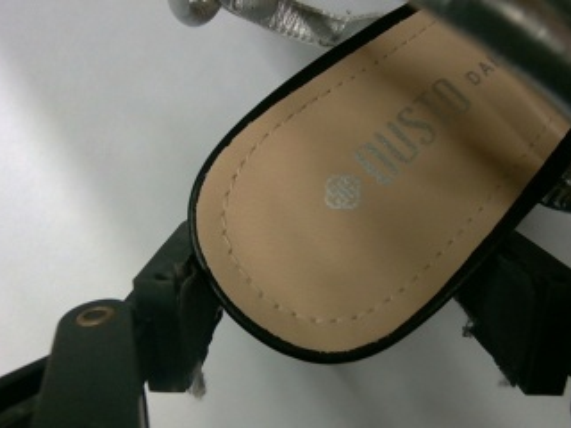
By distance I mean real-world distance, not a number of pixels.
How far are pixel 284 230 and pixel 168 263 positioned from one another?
0.076 feet

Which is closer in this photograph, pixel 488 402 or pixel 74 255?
pixel 488 402

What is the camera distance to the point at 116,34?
0.152 metres

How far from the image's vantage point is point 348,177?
0.240ft

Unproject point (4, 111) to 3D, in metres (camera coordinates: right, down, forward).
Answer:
(-0.107, -0.039, 0.153)

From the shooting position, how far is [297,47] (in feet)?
0.471

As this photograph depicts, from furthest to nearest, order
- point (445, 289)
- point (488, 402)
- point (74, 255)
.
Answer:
1. point (74, 255)
2. point (488, 402)
3. point (445, 289)

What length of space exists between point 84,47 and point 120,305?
127mm

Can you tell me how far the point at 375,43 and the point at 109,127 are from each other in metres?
0.109

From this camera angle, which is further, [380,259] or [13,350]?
[13,350]

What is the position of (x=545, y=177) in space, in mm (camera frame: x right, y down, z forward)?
(50, -7, 72)

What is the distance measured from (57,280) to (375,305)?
0.122 m

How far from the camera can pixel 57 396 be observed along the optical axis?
0.165 feet

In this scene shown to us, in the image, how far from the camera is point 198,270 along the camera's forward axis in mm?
78

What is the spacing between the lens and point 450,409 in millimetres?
123

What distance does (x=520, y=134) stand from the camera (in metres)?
0.073

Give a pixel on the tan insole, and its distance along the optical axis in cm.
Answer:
(355, 204), 7.2 cm

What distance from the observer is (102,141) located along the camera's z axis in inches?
5.79
